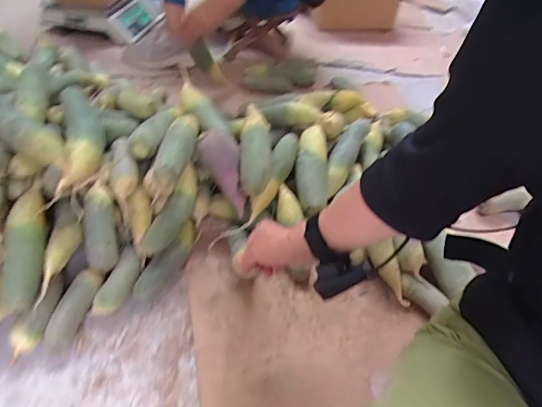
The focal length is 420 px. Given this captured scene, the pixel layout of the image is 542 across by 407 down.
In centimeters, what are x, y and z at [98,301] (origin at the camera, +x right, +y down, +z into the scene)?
(-29.3, 16.8, 71.1)

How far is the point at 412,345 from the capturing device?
0.379 m

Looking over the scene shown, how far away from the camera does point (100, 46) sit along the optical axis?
1316mm

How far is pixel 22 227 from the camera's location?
2.204 ft

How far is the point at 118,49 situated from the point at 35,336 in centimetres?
97.2

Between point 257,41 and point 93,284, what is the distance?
93.7 centimetres

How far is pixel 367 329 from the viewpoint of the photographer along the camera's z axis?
0.735m

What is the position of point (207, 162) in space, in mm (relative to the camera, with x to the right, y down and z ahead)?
(-123, -80, 811)

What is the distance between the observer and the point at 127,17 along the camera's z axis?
4.172 ft

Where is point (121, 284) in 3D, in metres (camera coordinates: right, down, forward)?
(-0.264, 0.144, 0.737)

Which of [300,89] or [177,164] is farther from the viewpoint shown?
[300,89]

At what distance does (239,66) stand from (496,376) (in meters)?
1.168

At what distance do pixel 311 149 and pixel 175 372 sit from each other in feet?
1.616

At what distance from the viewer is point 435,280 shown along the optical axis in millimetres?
784

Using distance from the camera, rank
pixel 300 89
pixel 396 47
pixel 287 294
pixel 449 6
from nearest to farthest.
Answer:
pixel 287 294
pixel 300 89
pixel 396 47
pixel 449 6

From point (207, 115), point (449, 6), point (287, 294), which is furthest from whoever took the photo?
point (449, 6)

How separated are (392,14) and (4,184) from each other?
4.925 feet

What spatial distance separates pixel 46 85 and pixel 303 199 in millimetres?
622

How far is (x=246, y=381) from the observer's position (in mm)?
657

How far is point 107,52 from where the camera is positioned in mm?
1293

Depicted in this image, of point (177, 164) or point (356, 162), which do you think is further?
point (356, 162)

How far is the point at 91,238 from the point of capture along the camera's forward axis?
0.717 meters

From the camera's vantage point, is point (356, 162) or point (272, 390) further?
point (356, 162)
